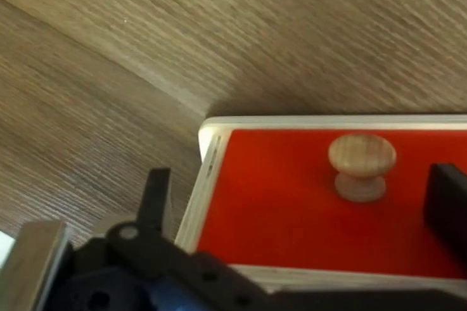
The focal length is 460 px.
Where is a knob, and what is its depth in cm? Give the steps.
Location: (361, 156)
Opposite edges: (362, 134), (362, 202)
Size in pixels = 202 - 134 = 68 px
Actual size: about 2.7 cm
Distance = focal length * actual size / size in pixels = 460 * 2.7 / 68 = 18.3 cm
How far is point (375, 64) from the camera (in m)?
0.216
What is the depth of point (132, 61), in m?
0.241
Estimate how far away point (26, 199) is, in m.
0.301
